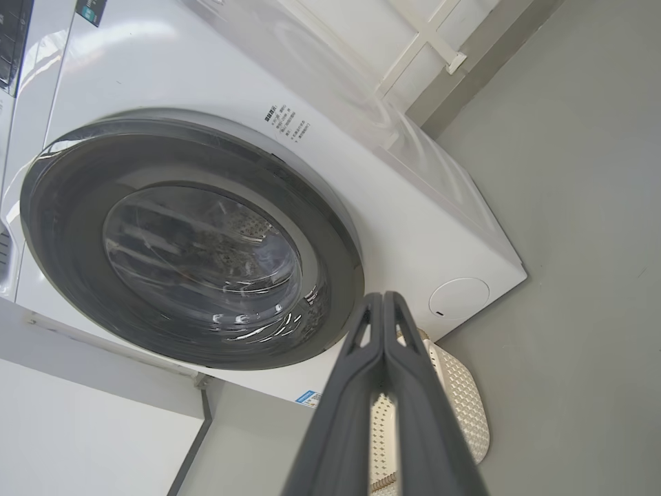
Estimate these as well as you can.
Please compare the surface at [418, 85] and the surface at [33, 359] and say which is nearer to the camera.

surface at [418, 85]

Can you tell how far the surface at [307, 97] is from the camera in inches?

14.6

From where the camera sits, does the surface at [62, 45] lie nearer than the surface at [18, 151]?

Yes.

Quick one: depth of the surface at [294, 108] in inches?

14.3

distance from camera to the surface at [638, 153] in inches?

18.0

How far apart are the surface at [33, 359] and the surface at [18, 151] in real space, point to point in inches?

62.2

